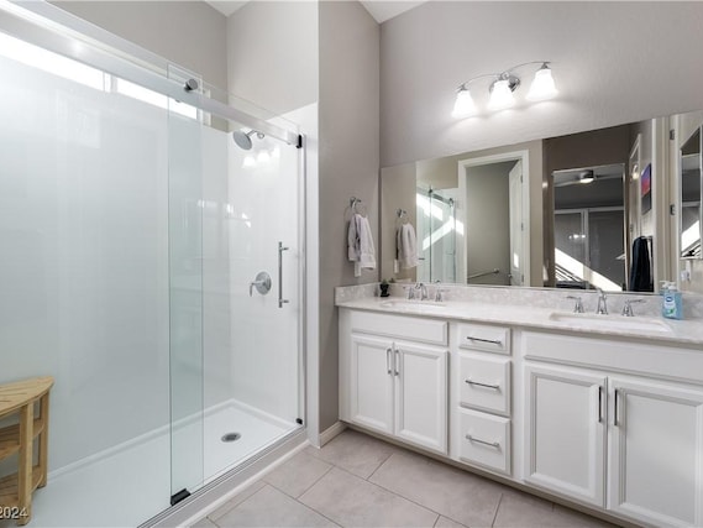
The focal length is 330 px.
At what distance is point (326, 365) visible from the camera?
2.14 m

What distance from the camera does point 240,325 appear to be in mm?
2274

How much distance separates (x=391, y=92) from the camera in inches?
104

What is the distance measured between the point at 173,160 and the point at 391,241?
1597 millimetres

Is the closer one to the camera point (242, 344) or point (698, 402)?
point (698, 402)

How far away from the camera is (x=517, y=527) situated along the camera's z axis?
4.67 feet

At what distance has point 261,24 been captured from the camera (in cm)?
245

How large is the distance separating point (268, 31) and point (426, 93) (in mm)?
1252

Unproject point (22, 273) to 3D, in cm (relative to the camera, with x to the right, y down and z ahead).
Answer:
(-157, 5, 157)

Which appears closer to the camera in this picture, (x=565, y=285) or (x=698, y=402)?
(x=698, y=402)

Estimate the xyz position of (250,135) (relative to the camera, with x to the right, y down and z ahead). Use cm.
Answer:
(-65, -82, 208)

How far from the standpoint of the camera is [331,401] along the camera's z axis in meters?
2.17

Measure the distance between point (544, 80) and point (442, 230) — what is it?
1.08m

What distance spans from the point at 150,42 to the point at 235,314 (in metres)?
1.93

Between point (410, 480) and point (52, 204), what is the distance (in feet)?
7.67

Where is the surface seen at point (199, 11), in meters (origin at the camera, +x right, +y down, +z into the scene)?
(-1.17, -1.94, 2.51)

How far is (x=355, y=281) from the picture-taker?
2.40 metres

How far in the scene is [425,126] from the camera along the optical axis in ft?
8.09

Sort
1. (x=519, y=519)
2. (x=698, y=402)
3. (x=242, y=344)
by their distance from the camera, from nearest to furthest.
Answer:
(x=698, y=402)
(x=519, y=519)
(x=242, y=344)

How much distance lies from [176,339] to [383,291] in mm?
1437

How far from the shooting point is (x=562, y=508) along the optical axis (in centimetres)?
152

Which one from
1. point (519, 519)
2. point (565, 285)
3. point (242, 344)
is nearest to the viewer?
point (519, 519)

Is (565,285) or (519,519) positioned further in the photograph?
(565,285)
